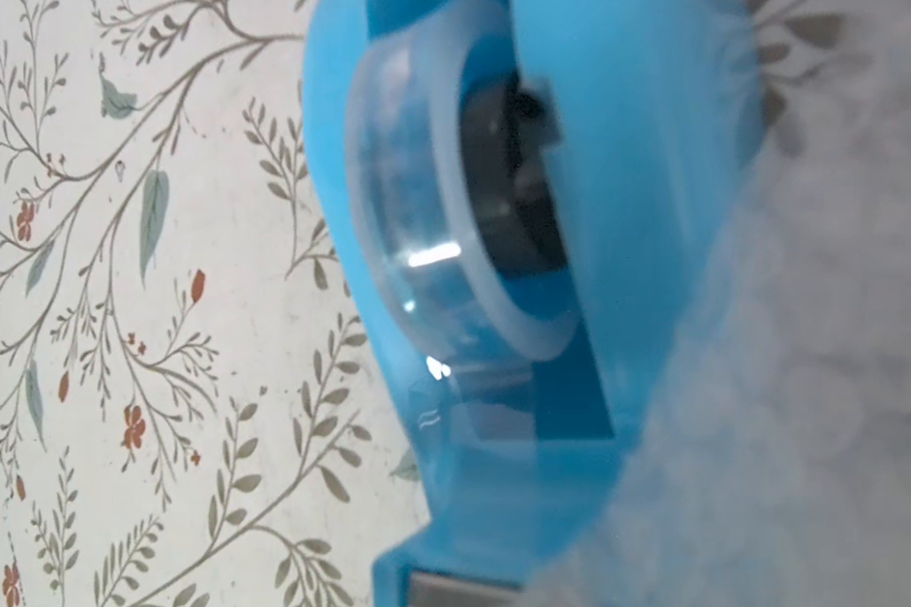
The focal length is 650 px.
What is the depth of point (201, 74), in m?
0.184
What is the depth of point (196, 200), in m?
0.185
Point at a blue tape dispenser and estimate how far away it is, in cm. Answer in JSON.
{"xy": [530, 77], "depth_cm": 7.3}
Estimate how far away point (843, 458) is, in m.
0.088
